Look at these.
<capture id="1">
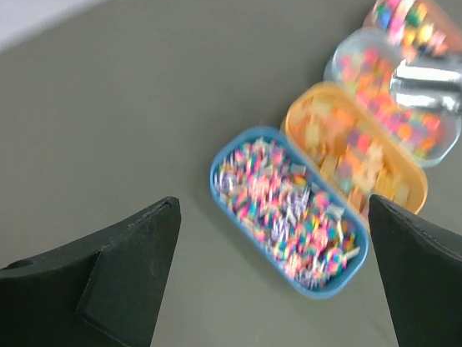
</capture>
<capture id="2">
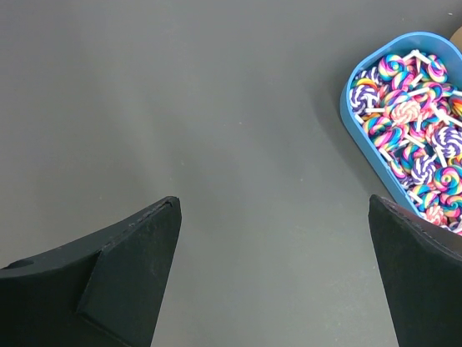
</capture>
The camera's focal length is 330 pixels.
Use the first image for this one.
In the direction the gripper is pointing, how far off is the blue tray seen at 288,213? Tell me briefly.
I'd say 10.7 centimetres.
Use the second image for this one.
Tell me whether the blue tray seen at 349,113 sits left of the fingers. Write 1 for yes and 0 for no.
0
